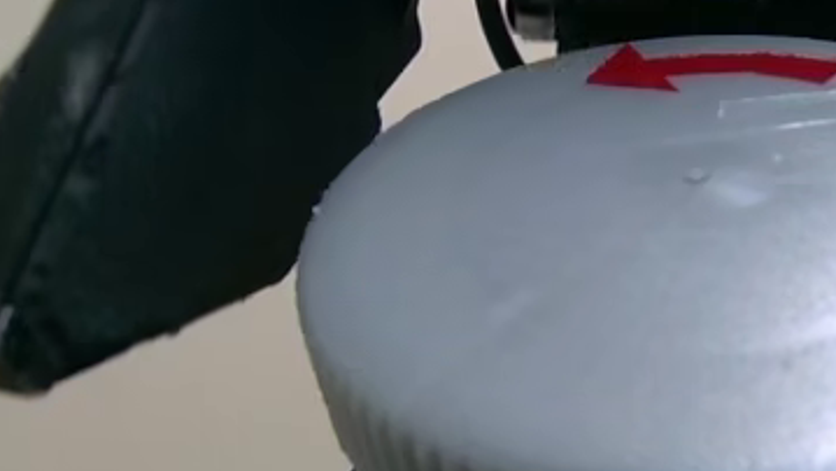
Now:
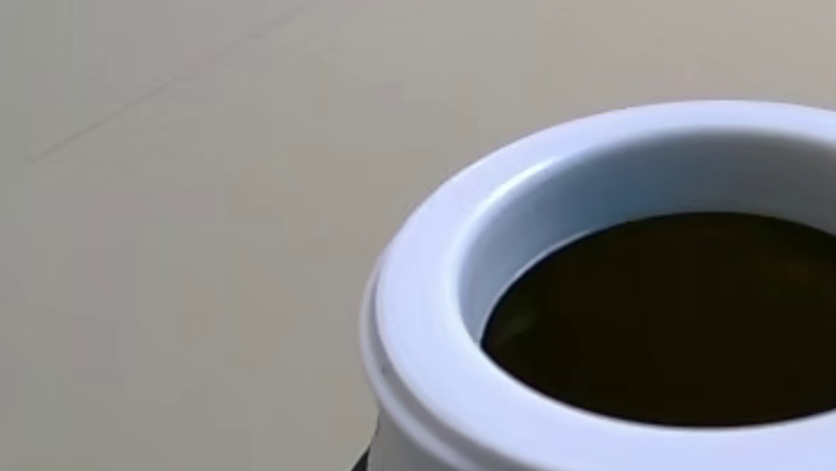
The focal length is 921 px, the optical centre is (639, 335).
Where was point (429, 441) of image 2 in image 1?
moved
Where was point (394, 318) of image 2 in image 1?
moved
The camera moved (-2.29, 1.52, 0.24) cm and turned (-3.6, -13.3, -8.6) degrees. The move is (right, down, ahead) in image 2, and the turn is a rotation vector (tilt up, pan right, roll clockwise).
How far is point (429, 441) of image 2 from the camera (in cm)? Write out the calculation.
Match in image 1: it moved, so can't triangulate
Depth ≈ 6.7 cm
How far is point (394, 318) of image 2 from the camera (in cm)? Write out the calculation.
Match in image 1: it moved, so can't triangulate
Depth ≈ 7.4 cm
